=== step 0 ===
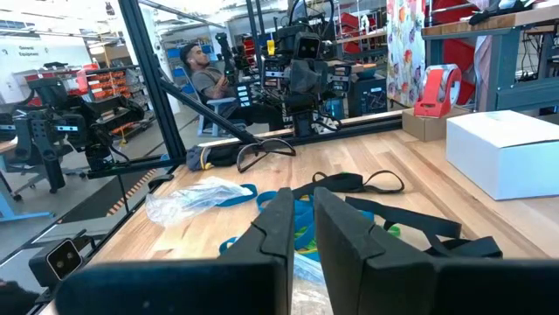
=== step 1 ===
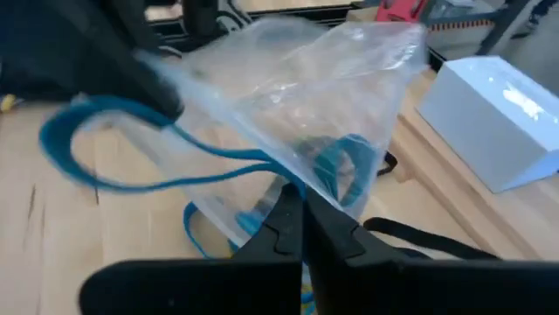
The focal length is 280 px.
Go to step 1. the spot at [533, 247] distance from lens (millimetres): 297
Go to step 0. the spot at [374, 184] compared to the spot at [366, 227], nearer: spot at [366, 227]
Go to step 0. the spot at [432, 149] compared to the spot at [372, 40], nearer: spot at [432, 149]
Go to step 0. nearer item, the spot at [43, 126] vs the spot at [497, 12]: spot at [43, 126]
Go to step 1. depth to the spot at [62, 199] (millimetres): 263
